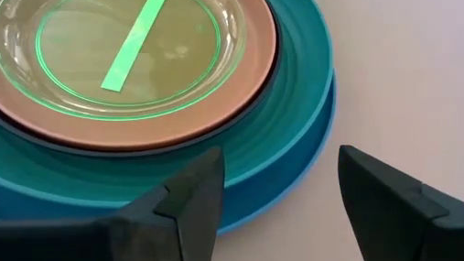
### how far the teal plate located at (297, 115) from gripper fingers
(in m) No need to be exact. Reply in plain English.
The teal plate located at (297, 115) is 0.09 m away.

